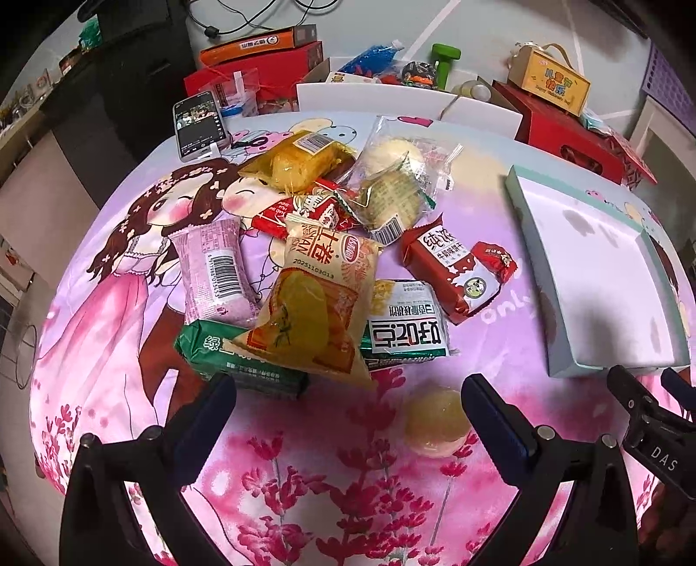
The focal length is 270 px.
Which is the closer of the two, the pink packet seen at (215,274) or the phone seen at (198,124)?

pink packet

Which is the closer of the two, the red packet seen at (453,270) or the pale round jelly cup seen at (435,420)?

pale round jelly cup

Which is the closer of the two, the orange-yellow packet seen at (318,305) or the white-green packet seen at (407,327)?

orange-yellow packet

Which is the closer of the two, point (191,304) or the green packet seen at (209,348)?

green packet seen at (209,348)

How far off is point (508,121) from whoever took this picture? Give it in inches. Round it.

13

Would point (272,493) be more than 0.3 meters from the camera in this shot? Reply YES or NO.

NO

